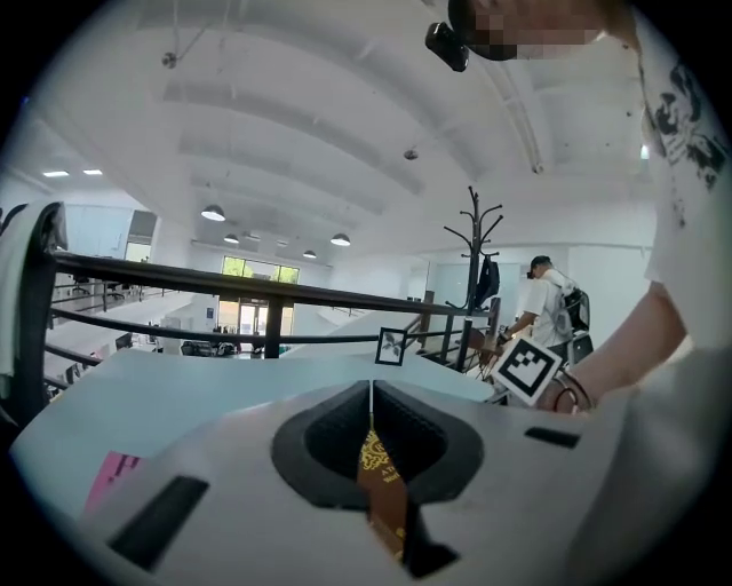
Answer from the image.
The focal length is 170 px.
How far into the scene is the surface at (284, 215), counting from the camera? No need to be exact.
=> 523 centimetres
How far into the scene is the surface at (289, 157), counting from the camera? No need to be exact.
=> 299 centimetres
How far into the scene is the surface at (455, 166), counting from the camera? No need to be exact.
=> 263 centimetres
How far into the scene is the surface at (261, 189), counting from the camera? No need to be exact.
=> 392 centimetres
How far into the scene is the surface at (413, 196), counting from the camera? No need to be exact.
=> 397 centimetres
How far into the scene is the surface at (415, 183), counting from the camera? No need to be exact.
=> 361 centimetres
